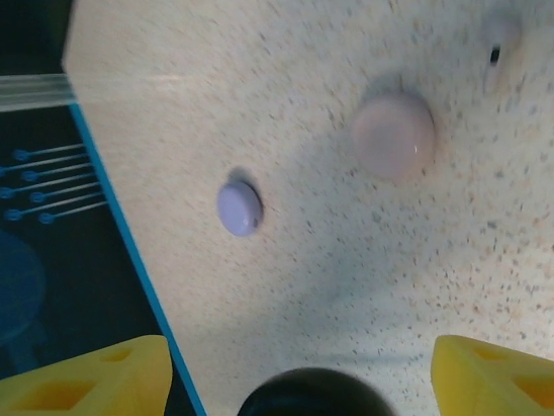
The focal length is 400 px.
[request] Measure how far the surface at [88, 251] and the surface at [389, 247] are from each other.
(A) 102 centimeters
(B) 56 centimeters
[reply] (B) 56 centimeters
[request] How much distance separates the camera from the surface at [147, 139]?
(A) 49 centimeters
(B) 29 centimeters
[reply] (A) 49 centimeters
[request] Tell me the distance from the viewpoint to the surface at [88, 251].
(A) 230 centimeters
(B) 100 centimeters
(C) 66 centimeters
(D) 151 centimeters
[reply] (C) 66 centimeters
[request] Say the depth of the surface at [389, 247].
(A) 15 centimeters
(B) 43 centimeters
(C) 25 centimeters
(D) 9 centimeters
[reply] (C) 25 centimeters
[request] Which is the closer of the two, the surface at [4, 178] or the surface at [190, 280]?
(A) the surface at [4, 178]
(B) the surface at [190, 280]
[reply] (B) the surface at [190, 280]
